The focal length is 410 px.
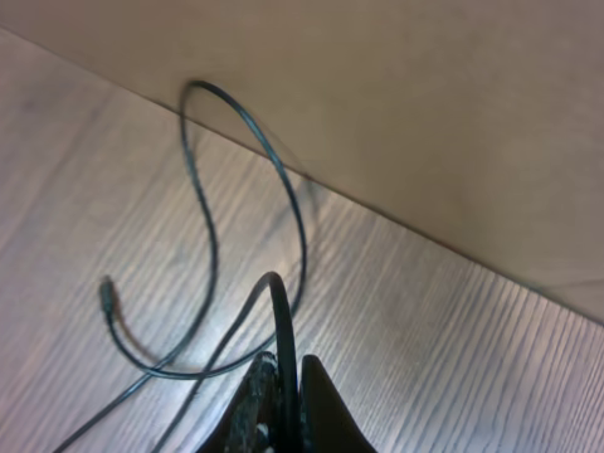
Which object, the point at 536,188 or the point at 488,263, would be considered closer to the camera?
the point at 536,188

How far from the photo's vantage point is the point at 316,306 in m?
0.340

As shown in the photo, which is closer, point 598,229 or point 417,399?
point 598,229

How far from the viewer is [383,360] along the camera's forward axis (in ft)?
1.080

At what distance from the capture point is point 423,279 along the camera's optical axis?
1.125 ft

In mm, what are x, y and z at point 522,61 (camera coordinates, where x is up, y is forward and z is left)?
(58, 142, -77)

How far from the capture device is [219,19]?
209mm

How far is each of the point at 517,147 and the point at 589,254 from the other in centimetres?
10.5

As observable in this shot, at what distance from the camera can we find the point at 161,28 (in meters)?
0.248

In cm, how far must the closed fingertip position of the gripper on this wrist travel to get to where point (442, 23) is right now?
12.8

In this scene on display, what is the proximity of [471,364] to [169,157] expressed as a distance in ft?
1.028

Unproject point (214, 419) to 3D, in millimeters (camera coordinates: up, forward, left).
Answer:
(-153, 322, 69)

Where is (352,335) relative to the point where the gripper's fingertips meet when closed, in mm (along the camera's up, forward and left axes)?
(-54, 239, -43)

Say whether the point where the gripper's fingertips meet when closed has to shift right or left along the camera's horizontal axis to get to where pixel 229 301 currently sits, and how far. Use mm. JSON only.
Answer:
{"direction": "left", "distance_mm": 59}

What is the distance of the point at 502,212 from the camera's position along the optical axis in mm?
246

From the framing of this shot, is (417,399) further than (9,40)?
No

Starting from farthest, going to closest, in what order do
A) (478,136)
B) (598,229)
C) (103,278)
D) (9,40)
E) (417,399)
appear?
(9,40) > (103,278) > (417,399) > (598,229) > (478,136)

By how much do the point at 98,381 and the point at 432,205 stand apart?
0.296 meters

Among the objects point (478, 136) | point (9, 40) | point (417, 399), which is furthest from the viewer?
point (9, 40)

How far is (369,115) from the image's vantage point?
0.727ft

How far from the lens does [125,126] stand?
380 millimetres

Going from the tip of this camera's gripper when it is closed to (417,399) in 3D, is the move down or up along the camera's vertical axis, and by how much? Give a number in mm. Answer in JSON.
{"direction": "down", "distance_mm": 102}

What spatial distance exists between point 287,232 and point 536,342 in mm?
222

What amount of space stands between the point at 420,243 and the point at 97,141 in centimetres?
30.9

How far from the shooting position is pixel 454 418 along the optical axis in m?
0.319

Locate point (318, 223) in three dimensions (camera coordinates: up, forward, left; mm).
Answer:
(3, 356, -15)

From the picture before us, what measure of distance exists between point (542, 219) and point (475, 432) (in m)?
0.184
